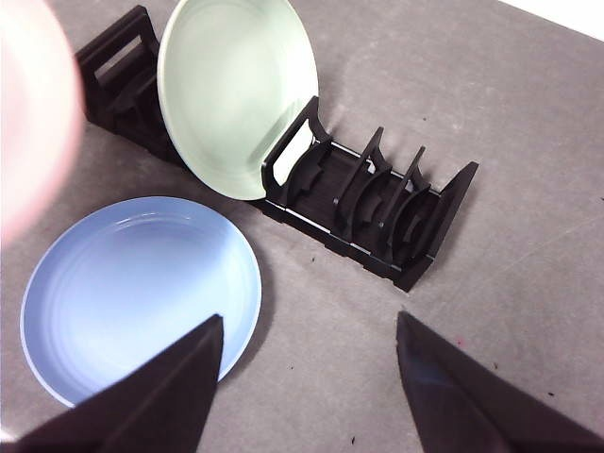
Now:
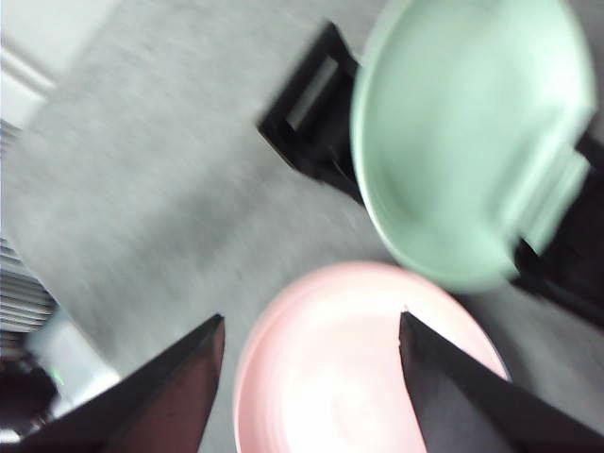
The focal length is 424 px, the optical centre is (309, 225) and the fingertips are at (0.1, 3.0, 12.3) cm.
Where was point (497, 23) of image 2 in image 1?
[263, 27]
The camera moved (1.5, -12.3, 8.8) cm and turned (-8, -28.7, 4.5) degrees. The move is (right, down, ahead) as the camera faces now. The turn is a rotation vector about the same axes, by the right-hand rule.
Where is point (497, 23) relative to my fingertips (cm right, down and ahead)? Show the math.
In image 1: (263, 27)
Lens distortion: small
Corrected for the turn = (263, 27) rotated by (8, 28.7, -4.5) degrees = (469, -73)
Disparity in y = -73 - 23 = -96 px
Pixels from centre = -73 - 225 = -298 px
Depth = (focal length * move down - pixels from centre * move ahead) / disparity = (424 * (-12.3) - (-298) * 8.8) / (-96) = (-5215.2 - (-2622.4)) / (-96) = -2592.8 / (-96) = 27.0 cm
Right of the camera: about 11.9 cm
Down from the camera: about -12.8 cm
From the fingertips = (right, down, depth) - fingertips = (11.9, -12.8, 27.0) - (0.1, 3.0, 12.3) = (11.8, -15.8, 14.7) cm
Between the fingers? no
